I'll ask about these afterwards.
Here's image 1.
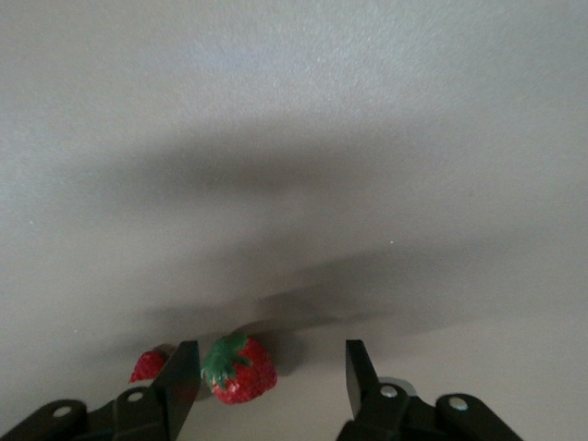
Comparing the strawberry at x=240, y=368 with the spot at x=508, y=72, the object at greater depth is the strawberry at x=240, y=368.
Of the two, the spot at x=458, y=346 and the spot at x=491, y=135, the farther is the spot at x=458, y=346.
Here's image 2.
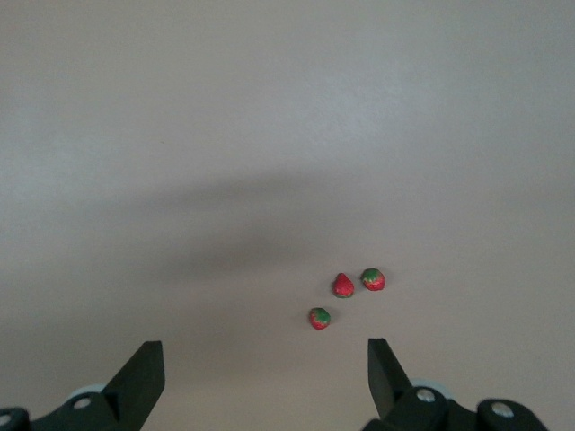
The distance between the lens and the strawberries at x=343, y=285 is 52.7 cm.
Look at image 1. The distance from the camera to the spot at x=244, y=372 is 16.5 cm.
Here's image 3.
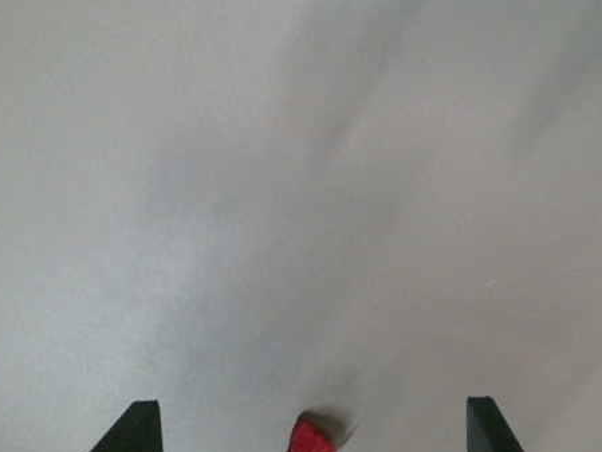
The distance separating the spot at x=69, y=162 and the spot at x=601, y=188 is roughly 26.7 cm.
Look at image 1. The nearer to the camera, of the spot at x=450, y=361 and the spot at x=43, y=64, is the spot at x=43, y=64.
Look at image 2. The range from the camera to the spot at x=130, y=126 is 50.4 cm.
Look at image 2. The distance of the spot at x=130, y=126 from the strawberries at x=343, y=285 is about 39.4 cm.
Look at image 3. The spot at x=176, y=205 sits 26.6 cm from the camera.
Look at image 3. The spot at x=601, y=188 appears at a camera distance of 25.4 cm.
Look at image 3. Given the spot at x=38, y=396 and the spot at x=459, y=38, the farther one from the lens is the spot at x=38, y=396.
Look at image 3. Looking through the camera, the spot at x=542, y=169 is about 25.2 cm away.
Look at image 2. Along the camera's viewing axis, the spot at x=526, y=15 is 45.9 cm out.
